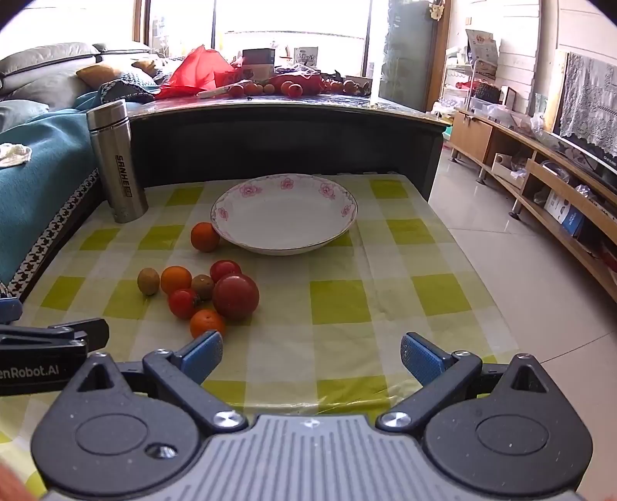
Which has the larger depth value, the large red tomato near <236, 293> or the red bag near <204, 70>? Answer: The red bag.
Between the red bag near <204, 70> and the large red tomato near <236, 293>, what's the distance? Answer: 65.3cm.
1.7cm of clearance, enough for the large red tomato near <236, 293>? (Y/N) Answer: N.
